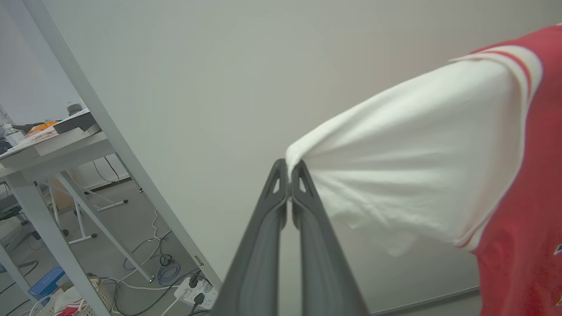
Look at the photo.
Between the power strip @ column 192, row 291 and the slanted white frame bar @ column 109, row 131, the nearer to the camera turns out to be the slanted white frame bar.
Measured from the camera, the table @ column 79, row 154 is 45 cm away.
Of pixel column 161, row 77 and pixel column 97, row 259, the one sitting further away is pixel column 97, row 259.
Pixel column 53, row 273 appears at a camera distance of 99 cm.
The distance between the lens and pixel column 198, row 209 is 39 cm.
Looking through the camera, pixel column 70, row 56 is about 28 cm away.
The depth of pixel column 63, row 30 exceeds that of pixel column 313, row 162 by 16 cm.
